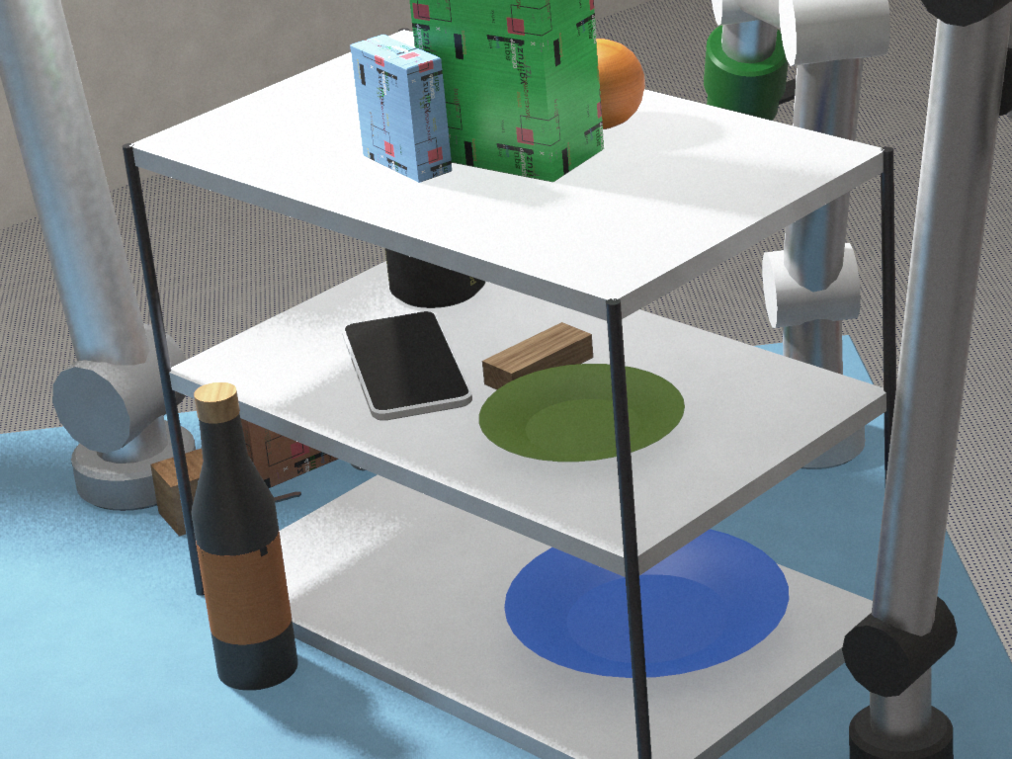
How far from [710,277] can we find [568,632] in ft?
8.22

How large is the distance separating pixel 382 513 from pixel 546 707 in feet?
1.02

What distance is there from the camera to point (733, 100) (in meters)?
2.20

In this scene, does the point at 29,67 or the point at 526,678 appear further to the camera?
the point at 29,67

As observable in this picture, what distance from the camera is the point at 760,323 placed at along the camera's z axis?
4.10 meters

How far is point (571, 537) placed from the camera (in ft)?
5.22

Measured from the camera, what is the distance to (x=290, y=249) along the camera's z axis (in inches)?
178.23

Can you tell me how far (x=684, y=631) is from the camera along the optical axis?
5.918 feet

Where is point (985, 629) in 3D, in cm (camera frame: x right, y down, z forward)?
(34.9, 18.1, 180.7)

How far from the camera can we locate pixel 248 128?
1779 millimetres

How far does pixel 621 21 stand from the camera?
17.972 ft

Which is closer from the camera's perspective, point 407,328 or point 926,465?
point 926,465

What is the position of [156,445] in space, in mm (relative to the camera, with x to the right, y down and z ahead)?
(-291, 55, 2072)

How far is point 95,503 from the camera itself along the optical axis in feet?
6.79

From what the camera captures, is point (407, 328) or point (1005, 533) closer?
point (407, 328)

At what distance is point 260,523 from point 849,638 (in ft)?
1.41

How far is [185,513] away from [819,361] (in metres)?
0.52
